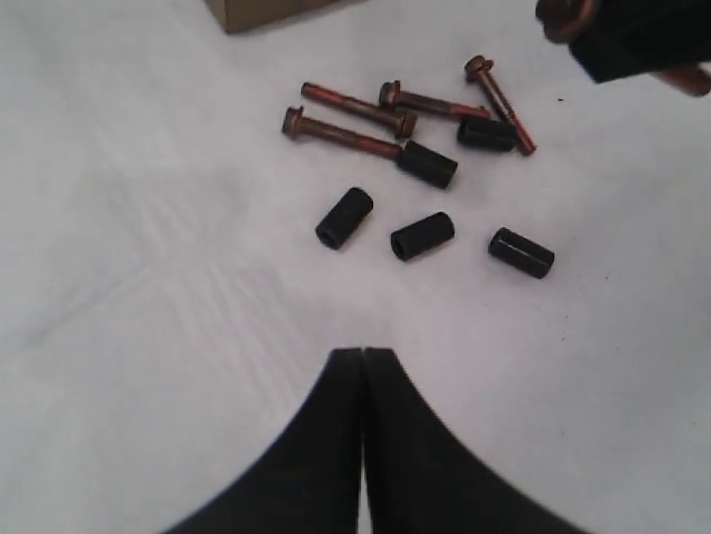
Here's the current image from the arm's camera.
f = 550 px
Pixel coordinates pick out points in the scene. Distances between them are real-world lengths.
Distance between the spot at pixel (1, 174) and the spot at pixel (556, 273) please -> 314 millimeters
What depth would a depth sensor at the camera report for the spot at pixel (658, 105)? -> 411 millimeters
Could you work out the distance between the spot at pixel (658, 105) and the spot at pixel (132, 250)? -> 378 millimeters
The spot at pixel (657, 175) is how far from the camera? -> 384 millimeters
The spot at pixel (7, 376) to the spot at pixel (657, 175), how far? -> 405 millimeters
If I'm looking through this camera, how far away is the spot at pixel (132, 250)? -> 287 millimeters
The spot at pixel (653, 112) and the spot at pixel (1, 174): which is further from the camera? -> The spot at pixel (653, 112)
